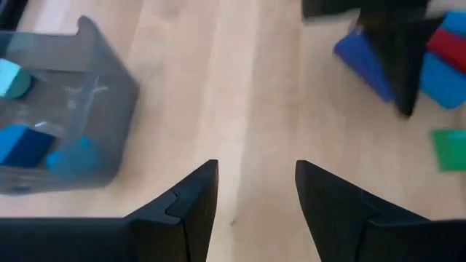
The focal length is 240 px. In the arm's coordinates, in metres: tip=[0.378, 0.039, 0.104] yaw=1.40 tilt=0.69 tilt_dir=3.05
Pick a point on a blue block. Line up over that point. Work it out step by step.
Blue block: at (25, 143)
Where the gripper would land: (255, 194)
Error right in the image ≈ -0.219 m
Error up in the image ≈ 0.048 m
Image right, in the arm's axes = (cos(yaw), sin(yaw)) = (cos(1.40), sin(1.40)) = (0.170, 0.985)
Image up, in the arm's axes = (-sin(yaw), cos(yaw)) = (-0.985, 0.170)
Move = error right × image right + error up × image up = -0.219 × (0.170, 0.985) + 0.048 × (-0.985, 0.170) = (-0.085, -0.208) m
Goal = tip + move = (0.378, 0.039) + (-0.085, -0.208) = (0.293, -0.169) m
Distance to move = √((-0.085)² + (-0.208)²) = 0.225 m
Lined up to begin with (within 0.02 m)? 0.225 ≥ 0.02, so no
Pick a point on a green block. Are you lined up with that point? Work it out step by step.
Green block: at (448, 138)
Where the gripper would land: (255, 194)
Error right in the image ≈ 0.174 m
Error up in the image ≈ 0.045 m
Image right, in the arm's axes = (cos(yaw), sin(yaw)) = (cos(1.40), sin(1.40)) = (0.170, 0.985)
Image up, in the arm's axes = (-sin(yaw), cos(yaw)) = (-0.985, 0.170)
Move = error right × image right + error up × image up = 0.174 × (0.170, 0.985) + 0.045 × (-0.985, 0.170) = (-0.015, 0.179) m
Goal = tip + move = (0.378, 0.039) + (-0.015, 0.179) = (0.363, 0.218) m
Distance to move = √((-0.015)² + 0.179²) = 0.180 m
Lined up (within 0.02 m)? 0.180 ≥ 0.02, so no
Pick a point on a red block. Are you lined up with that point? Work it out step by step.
Red block: at (447, 44)
Where the gripper would land: (255, 194)
Error right in the image ≈ 0.181 m
Error up in the image ≈ 0.130 m
Image right, in the arm's axes = (cos(yaw), sin(yaw)) = (cos(1.40), sin(1.40)) = (0.170, 0.985)
Image up, in the arm's axes = (-sin(yaw), cos(yaw)) = (-0.985, 0.170)
Move = error right × image right + error up × image up = 0.181 × (0.170, 0.985) + 0.130 × (-0.985, 0.170) = (-0.097, 0.200) m
Goal = tip + move = (0.378, 0.039) + (-0.097, 0.200) = (0.281, 0.239) m
Distance to move = √((-0.097)² + 0.200²) = 0.222 m
Lined up (within 0.02 m)? 0.222 ≥ 0.02, so no
